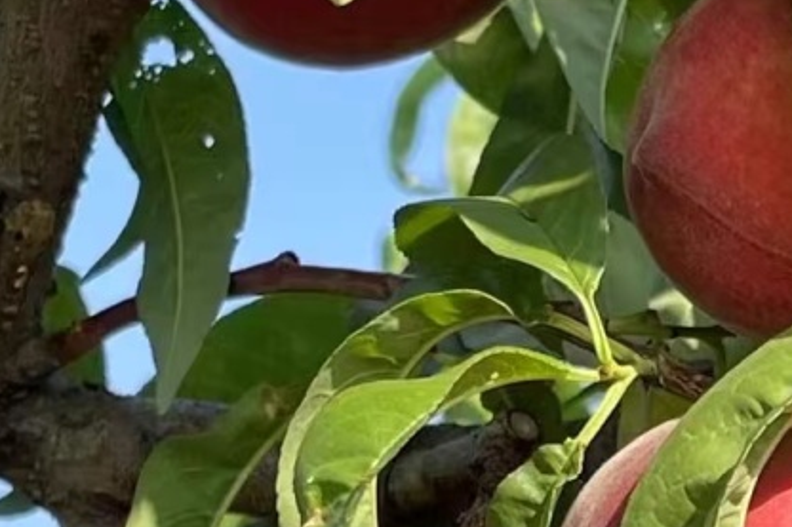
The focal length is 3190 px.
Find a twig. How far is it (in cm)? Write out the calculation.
Position in the image: (238, 290)
Edge pixels: (39, 351), (396, 276)
Apparent span = √((396 - 39)² + (351 - 276)²) = 365 px
Physical span ≈ 7.1 cm
Distance from the camera = focal length × physical span / apparent span = 3190 × 7.1 / 365 = 62.1 cm
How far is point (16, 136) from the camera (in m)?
0.597
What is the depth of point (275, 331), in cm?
68.7
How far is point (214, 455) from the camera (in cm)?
54.7
